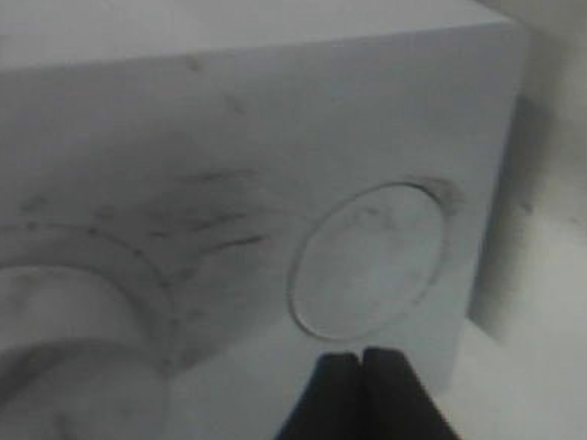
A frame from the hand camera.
Question: Which of these two is further from the camera: the spot at pixel (136, 210), the spot at pixel (419, 164)?
Answer: spot at pixel (419, 164)

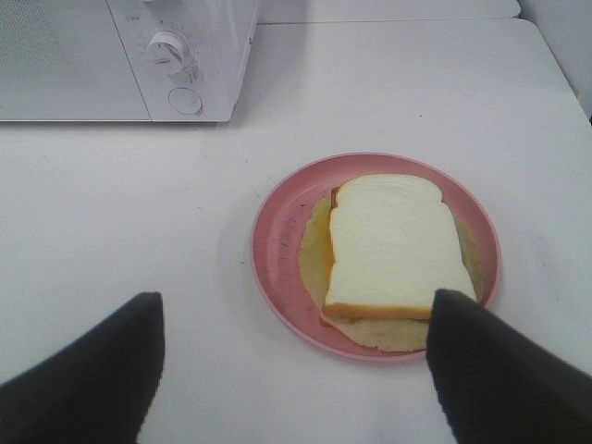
Question: Which of these two is further from the camera: the spot at pixel (248, 397), the spot at pixel (334, 44)?
Answer: spot at pixel (334, 44)

